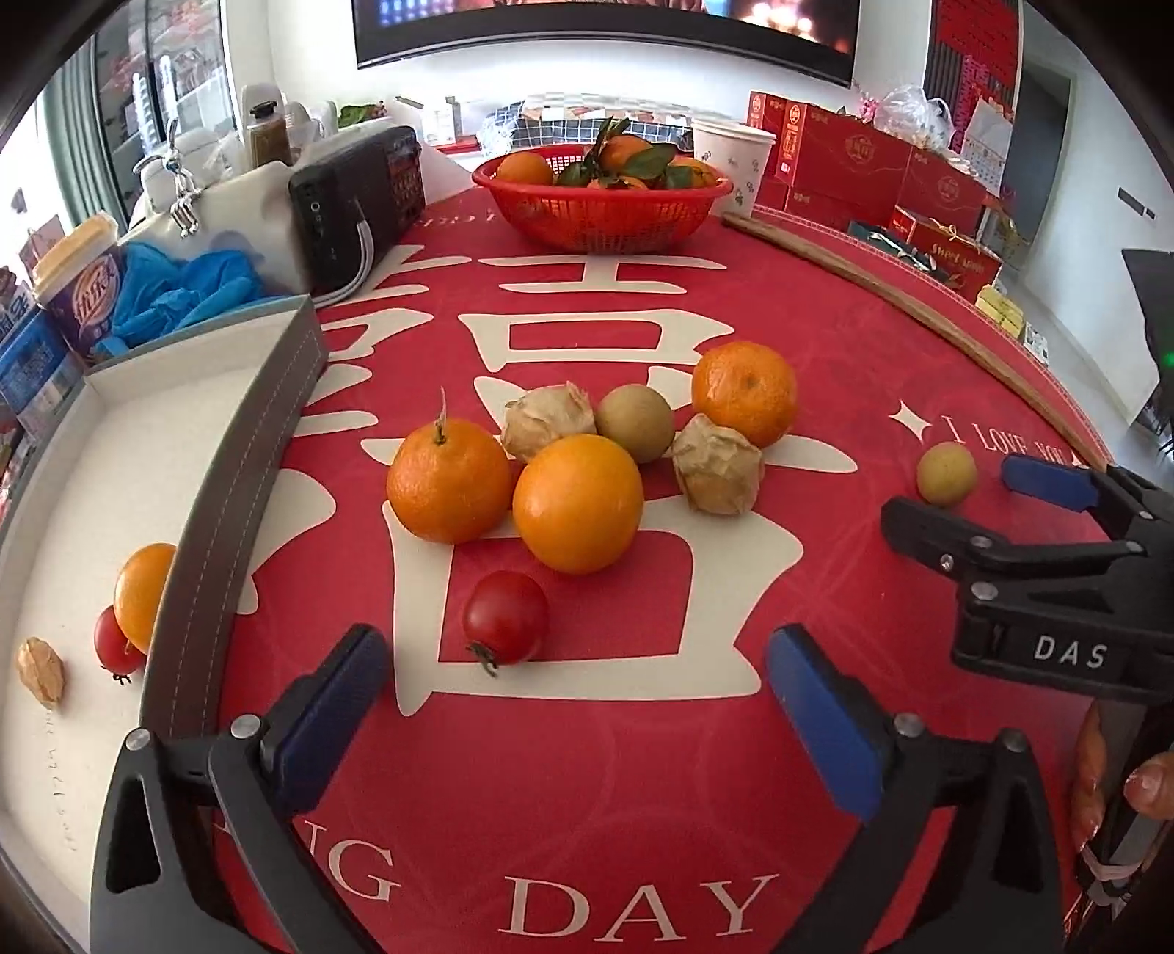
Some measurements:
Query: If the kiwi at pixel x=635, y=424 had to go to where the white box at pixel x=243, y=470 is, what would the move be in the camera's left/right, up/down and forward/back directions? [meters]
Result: 0.129 to the left, 0.012 down, 0.010 back
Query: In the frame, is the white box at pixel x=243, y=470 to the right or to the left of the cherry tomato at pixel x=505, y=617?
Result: left
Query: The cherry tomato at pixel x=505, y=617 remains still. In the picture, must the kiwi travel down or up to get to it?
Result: down
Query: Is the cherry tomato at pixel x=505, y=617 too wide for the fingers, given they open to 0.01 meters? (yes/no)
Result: yes
